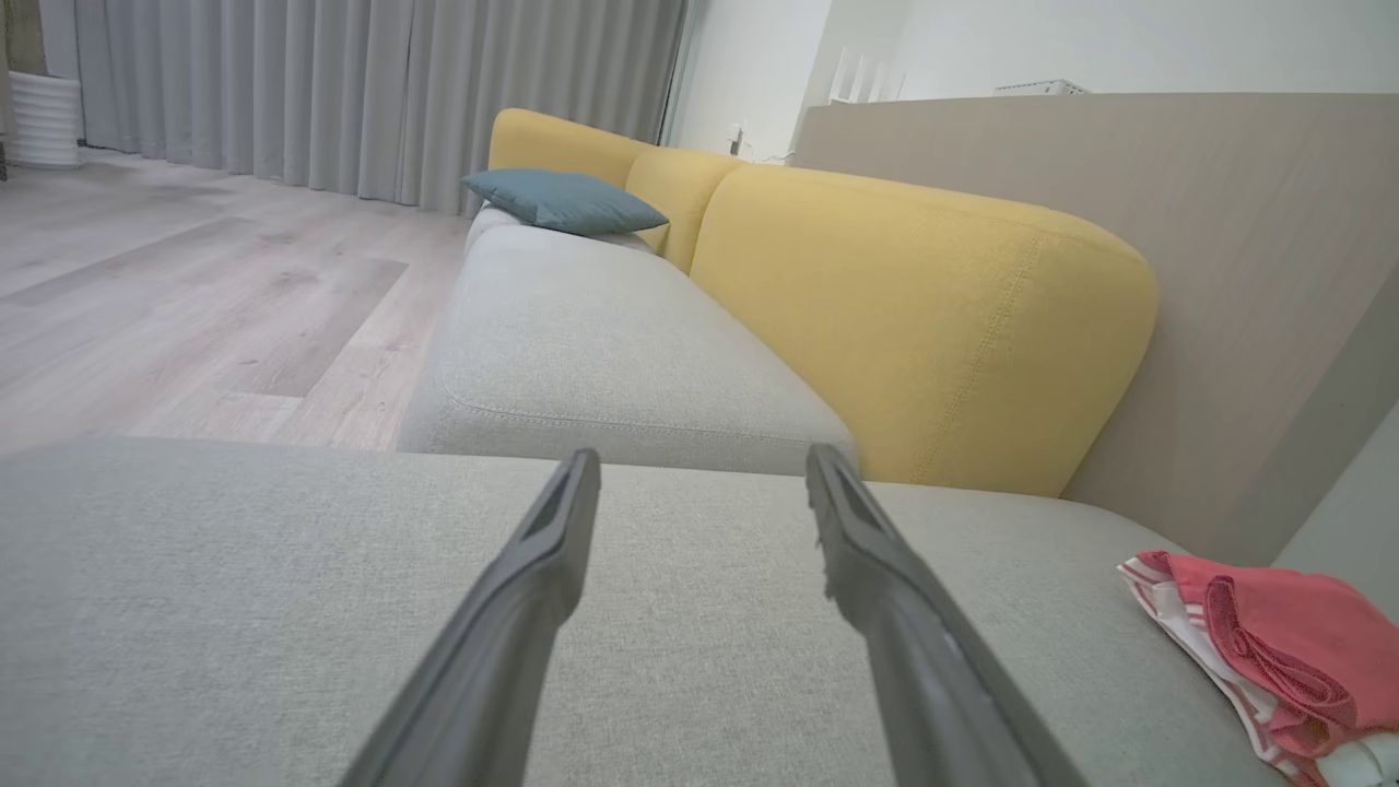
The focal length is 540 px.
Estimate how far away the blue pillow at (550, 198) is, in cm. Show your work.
Actual size ≈ 64.8 cm
Endpoints: (463, 181), (667, 221)
Apparent size = √((667 − 463)² + (221 − 181)²) = 208 px
Distance = focal length × actual size ÷ apparent size = 540 × 64.8 ÷ 208 = 168.2 cm
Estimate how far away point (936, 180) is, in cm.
114.4
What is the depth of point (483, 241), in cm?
124.2
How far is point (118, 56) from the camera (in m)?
2.507
